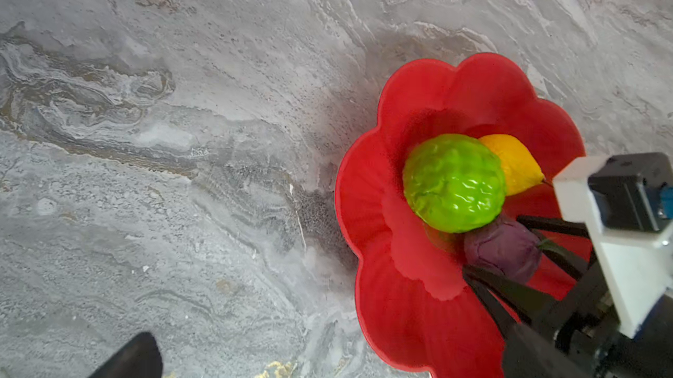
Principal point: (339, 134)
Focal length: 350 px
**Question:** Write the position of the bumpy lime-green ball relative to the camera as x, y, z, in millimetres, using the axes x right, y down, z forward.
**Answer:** (88, 19, 250)

